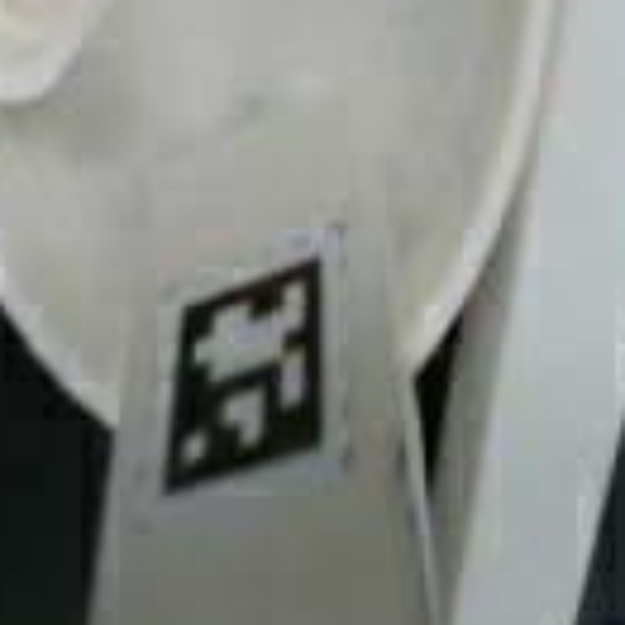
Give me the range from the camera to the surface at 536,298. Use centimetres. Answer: 13
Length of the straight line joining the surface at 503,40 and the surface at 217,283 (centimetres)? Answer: 6
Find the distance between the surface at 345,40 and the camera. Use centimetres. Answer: 14
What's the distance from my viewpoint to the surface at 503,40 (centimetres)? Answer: 13
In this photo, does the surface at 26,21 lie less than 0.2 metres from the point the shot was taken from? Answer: yep
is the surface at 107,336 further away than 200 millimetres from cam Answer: nope
